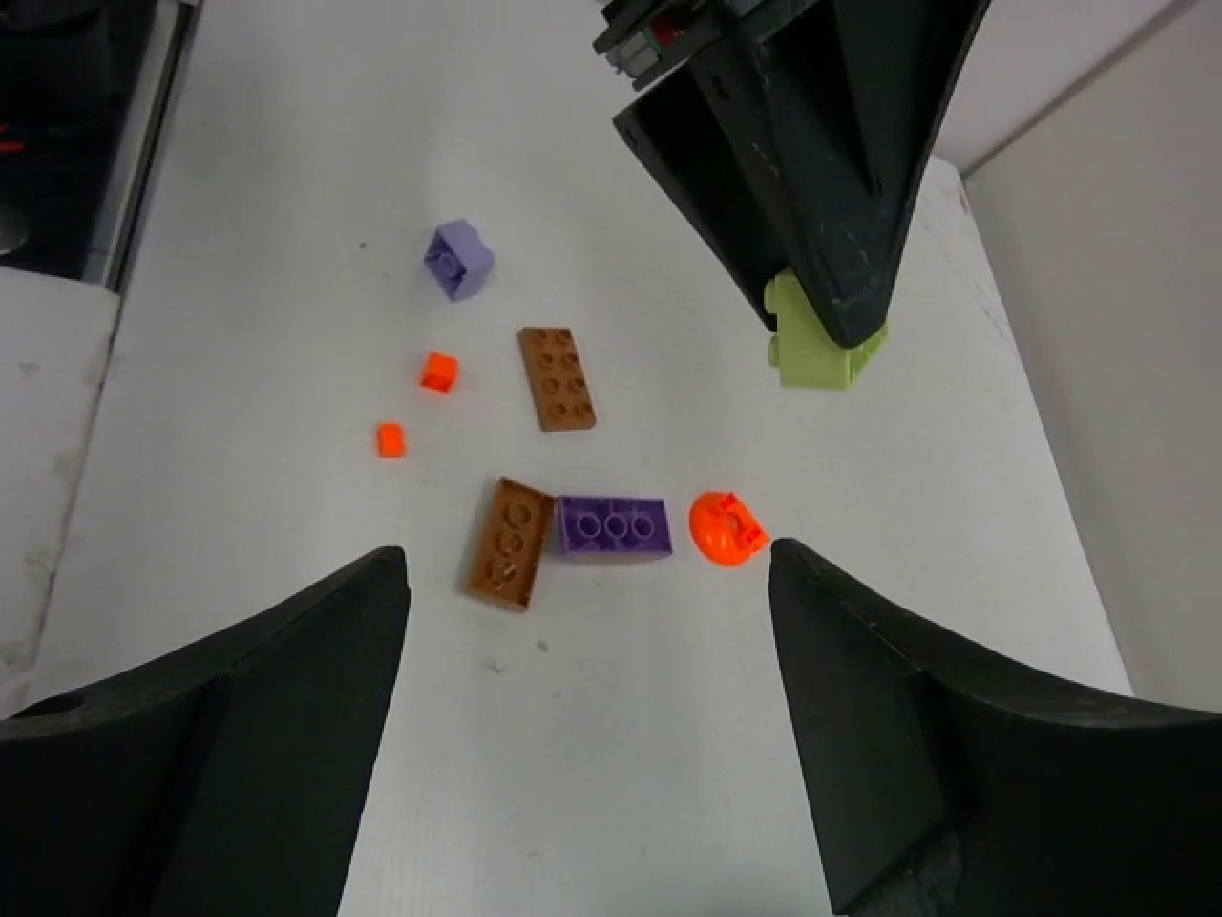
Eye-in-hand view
What's the depth to the rounded orange lego at pixel (728, 533)?
(A) 12.5 inches (B) 17.6 inches
-> B
In the real world, how wide is the rounded orange lego at pixel (728, 533)?
(A) 1.9 inches (B) 3.8 inches
-> A
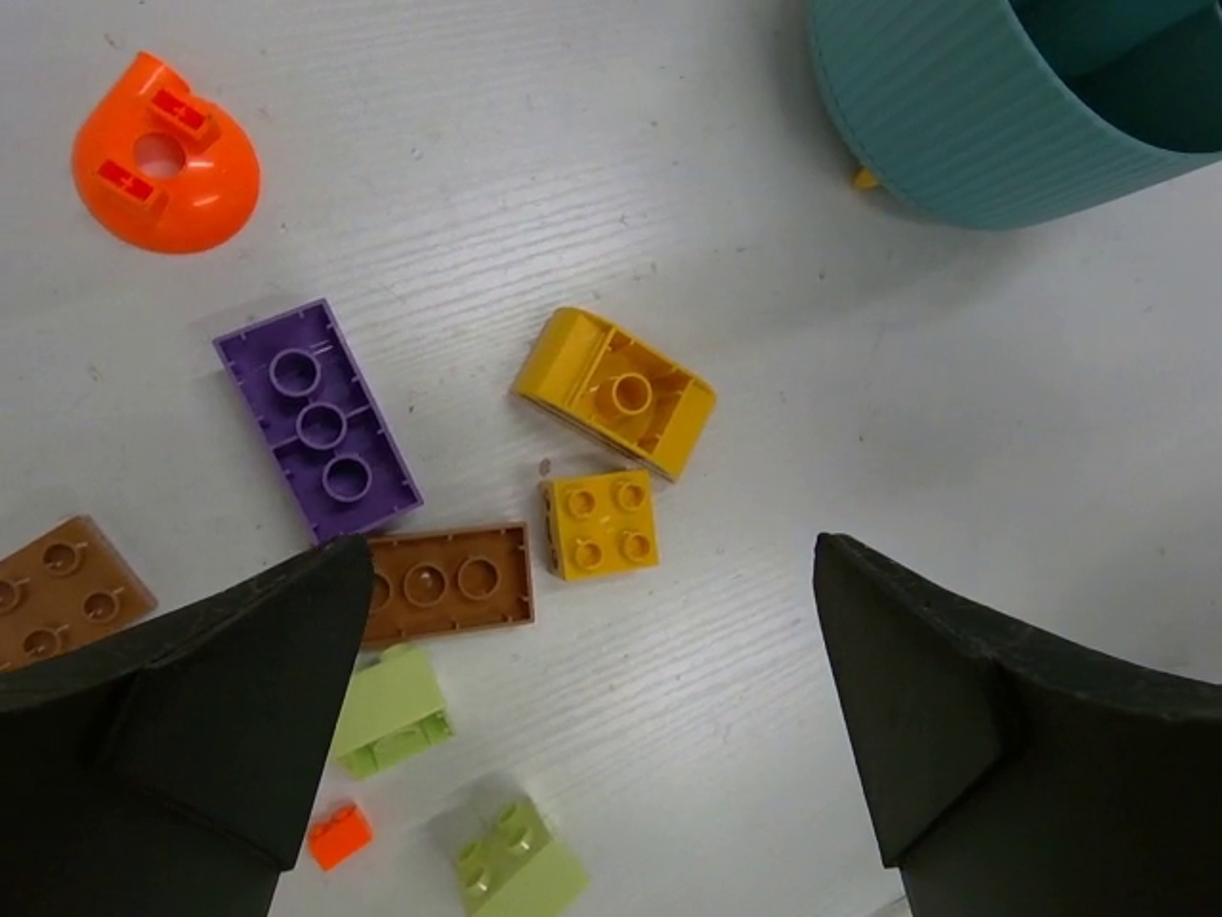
What's the depth to the yellow brick at pixel (600, 516)?
(A) 17.5 inches (B) 4.8 inches (C) 9.2 inches (D) 2.5 inches
-> C
In the real world, how wide is the yellow brick at pixel (600, 516)?
(A) 1.3 inches (B) 0.6 inches
-> A
